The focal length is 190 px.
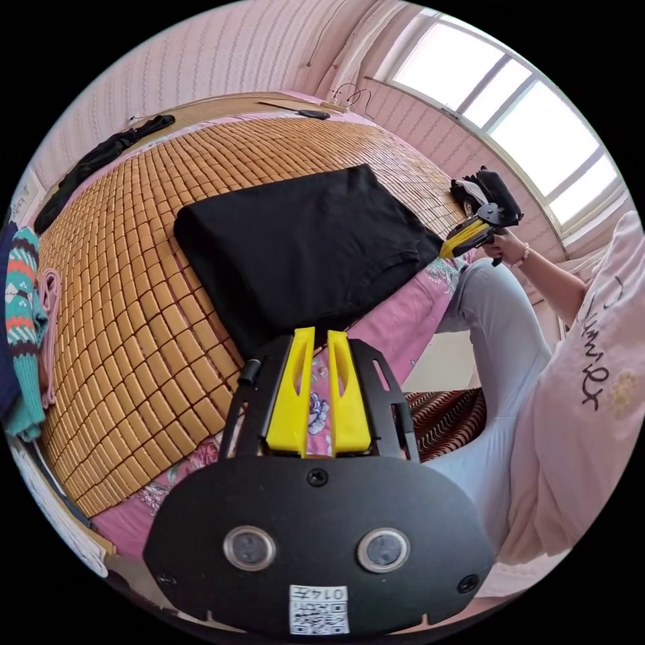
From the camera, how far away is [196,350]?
194mm

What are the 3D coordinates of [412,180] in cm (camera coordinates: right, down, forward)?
(31.8, -54.1, 51.7)

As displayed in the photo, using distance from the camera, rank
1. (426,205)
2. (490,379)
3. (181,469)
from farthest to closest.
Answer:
(426,205)
(490,379)
(181,469)

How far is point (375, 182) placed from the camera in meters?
0.395

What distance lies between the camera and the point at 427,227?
42.6 cm

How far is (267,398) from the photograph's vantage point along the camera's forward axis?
0.074 m

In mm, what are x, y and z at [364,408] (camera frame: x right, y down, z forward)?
(17, 33, 74)

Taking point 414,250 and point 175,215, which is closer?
point 175,215

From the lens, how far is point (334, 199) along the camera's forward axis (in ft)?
1.118

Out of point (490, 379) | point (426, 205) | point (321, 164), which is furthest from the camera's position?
point (426, 205)

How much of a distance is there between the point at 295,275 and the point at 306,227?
0.339 ft

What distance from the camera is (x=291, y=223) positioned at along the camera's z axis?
290 mm

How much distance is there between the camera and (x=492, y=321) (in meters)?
0.338

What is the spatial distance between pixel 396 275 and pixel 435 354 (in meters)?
1.055

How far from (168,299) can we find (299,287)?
182mm

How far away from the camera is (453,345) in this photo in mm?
1204

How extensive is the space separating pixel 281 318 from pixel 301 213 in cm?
20.9

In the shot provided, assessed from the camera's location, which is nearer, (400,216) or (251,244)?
(251,244)

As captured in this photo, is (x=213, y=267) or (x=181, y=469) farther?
(x=213, y=267)

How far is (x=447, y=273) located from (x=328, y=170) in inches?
15.71

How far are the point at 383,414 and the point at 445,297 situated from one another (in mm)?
427

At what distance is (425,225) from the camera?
0.427 metres

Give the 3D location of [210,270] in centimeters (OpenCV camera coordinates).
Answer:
(-15.5, -7.9, 22.2)
